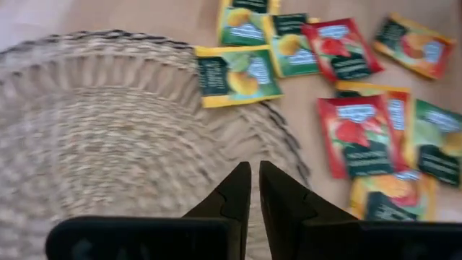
The gripper tips — how far from the yellow sachet near (238,76)? Measure in cm. Just the number.

13.7

